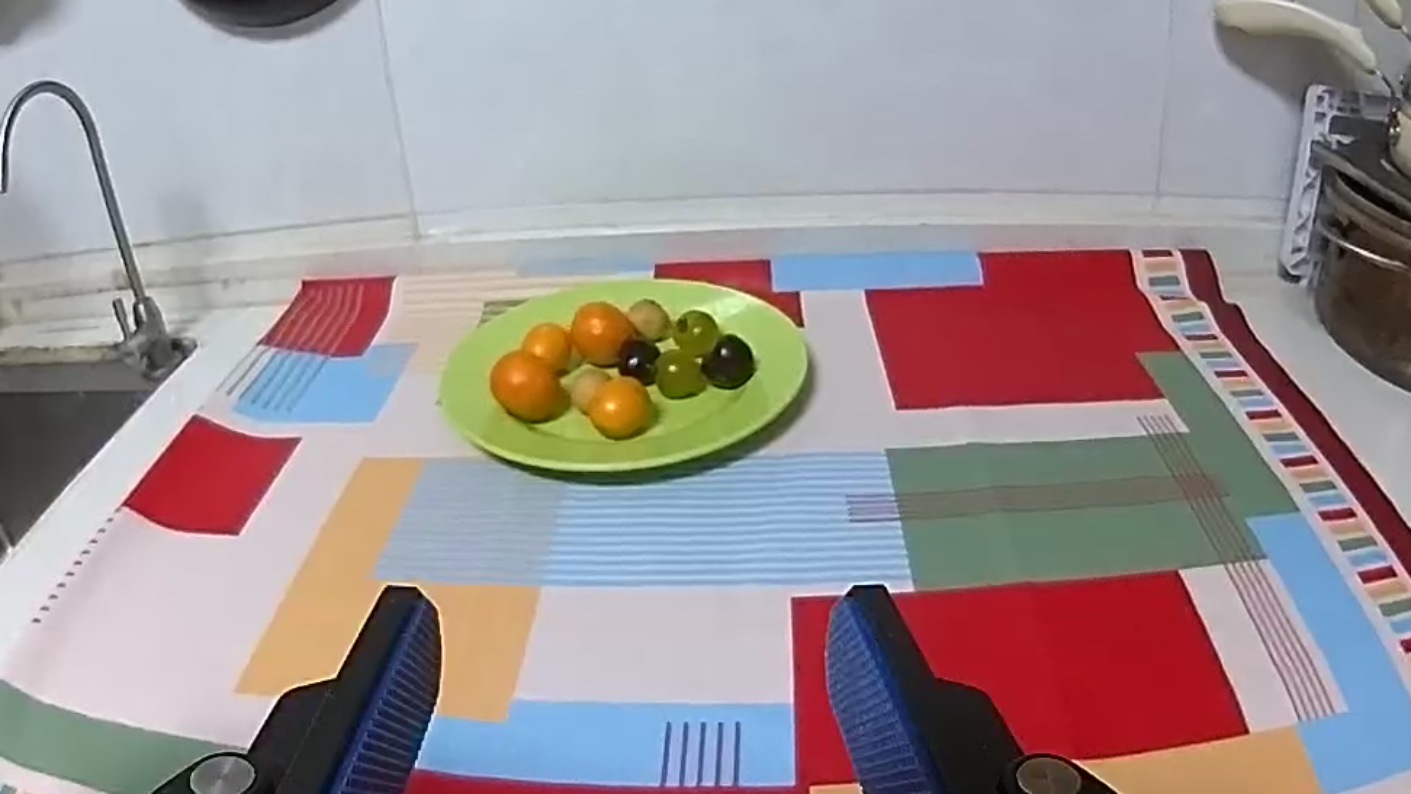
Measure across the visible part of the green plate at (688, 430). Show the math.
Real size ~ 21.8 cm
Edge pixels: (440, 392), (808, 358)
Apparent size = sqrt((808 - 440)**2 + (392 - 358)**2) = 370 px
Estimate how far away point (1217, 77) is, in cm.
54.9
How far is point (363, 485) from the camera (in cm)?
48.1
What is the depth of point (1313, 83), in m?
0.533
